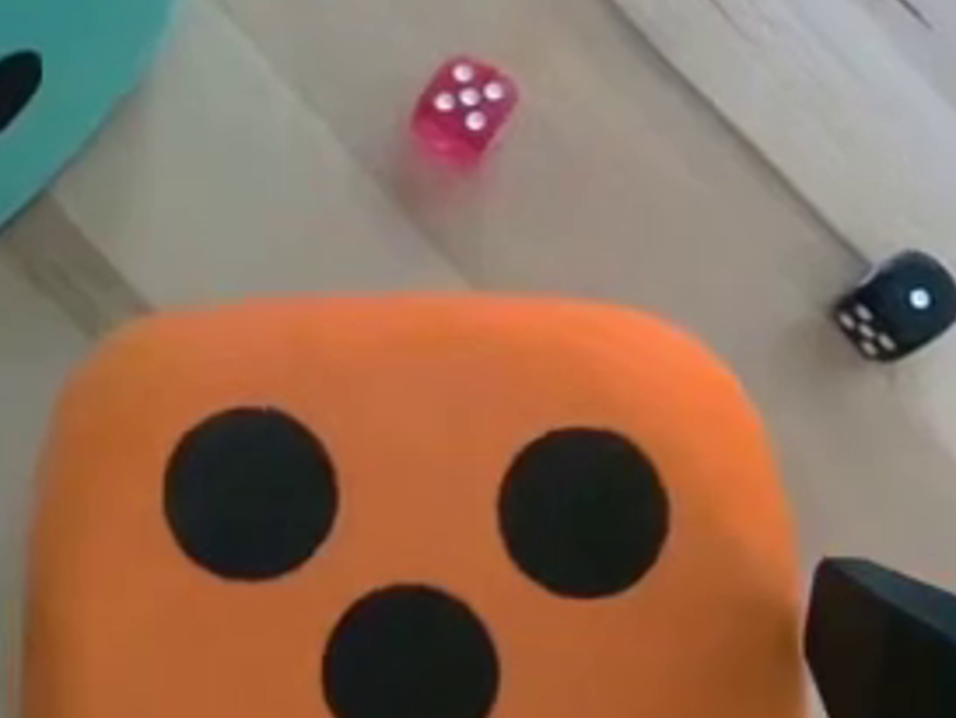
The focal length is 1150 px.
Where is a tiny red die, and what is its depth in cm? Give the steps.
Position in the image: (463, 110)
Endpoints: (429, 159), (491, 66)
Size in the image = sqrt((491 - 429)^2 + (159 - 66)^2) = 112 px
Actual size ≈ 1.8 cm
Distance = focal length * actual size / size in the image = 1150 * 1.8 / 112 = 18.5 cm
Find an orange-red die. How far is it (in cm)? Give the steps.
Position in the image: (407, 674)
Endpoints: (26, 684), (800, 684)
Size in the image = 800 - 26 = 774 px
Actual size ≈ 7.6 cm
Distance = focal length * actual size / size in the image = 1150 * 7.6 / 774 = 11.3 cm
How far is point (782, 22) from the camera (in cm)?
20.2
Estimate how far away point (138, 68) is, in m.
0.186
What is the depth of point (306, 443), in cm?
11.3
